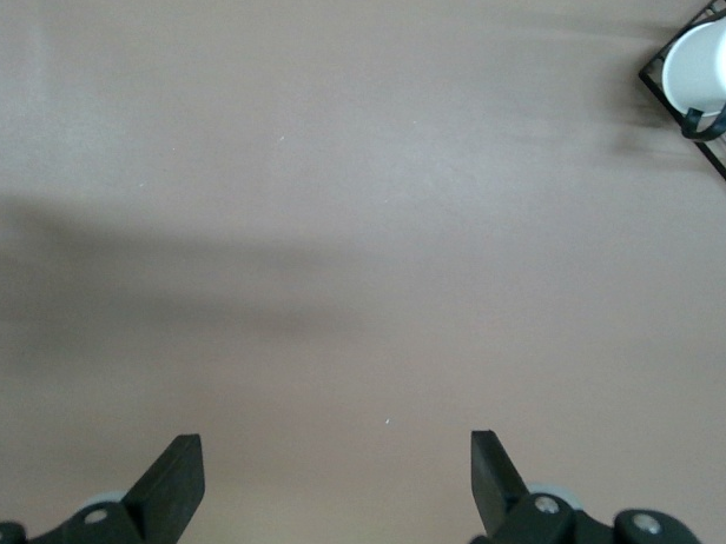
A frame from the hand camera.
The offset in depth of the point at (400, 207) relative to the point at (64, 533) is 0.471 metres.
The distance between the lens and the point at (303, 271) is 0.586 metres.
The camera sees the point at (209, 8) at a depth of 0.530 metres.
The depth of the point at (573, 293) is 0.590 metres.
The distance between the camera and the point at (199, 128) comes out to 0.554 metres.
